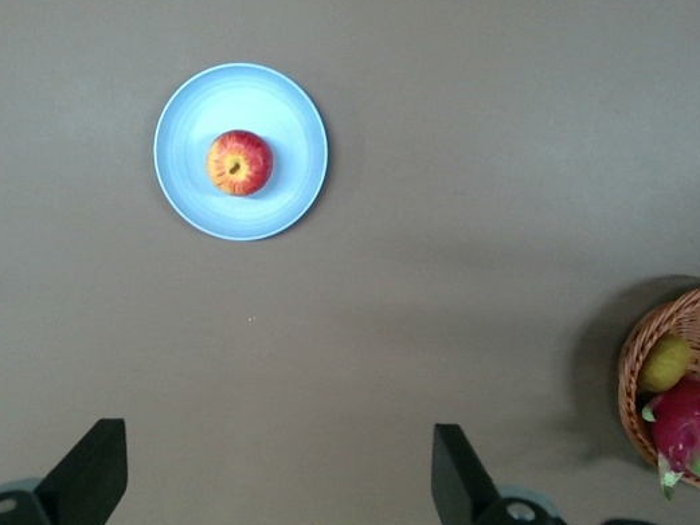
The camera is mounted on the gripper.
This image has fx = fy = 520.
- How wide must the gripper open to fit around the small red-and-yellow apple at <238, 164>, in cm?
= 7.0
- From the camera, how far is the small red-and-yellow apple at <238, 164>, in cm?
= 55.4
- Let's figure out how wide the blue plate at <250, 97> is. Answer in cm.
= 19.8
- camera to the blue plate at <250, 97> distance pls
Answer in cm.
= 59.9
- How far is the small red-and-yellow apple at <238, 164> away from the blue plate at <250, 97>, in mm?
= 96
